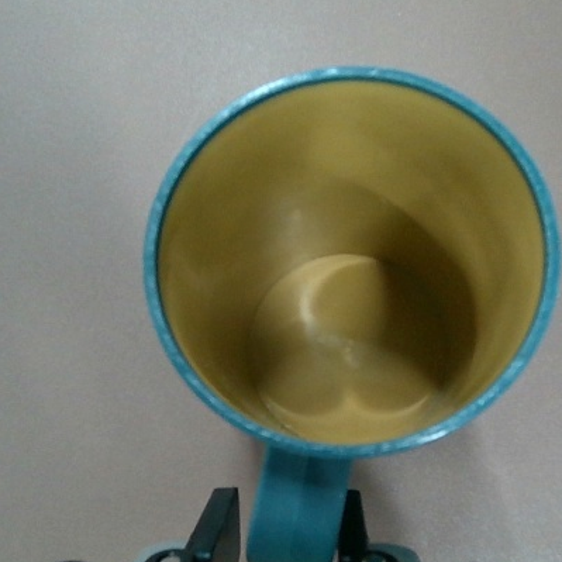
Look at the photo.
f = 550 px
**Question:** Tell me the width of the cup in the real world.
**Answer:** Around 7.5 cm across.

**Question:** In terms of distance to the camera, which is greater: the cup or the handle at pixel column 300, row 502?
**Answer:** the cup

